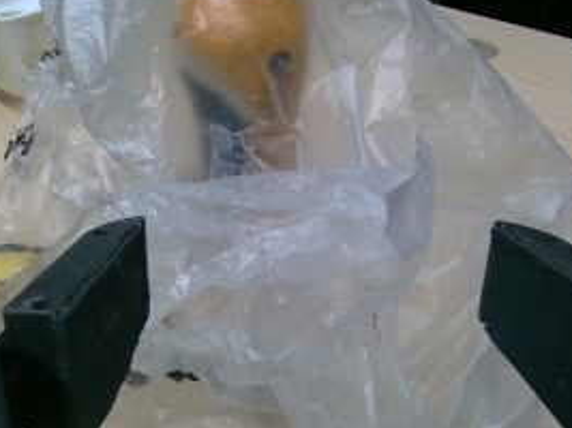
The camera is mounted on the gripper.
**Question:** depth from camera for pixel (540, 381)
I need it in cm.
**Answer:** Its depth is about 8.3 centimeters.

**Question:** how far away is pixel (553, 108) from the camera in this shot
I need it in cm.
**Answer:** Estimated at 37.4 centimeters.

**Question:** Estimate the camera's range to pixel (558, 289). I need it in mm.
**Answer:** Approximately 77 millimeters.

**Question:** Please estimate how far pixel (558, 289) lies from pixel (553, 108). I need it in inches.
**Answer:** About 13.9 inches, straight-line.

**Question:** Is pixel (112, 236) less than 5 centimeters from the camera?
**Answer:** no

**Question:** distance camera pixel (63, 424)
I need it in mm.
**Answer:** Maybe 65 millimeters.

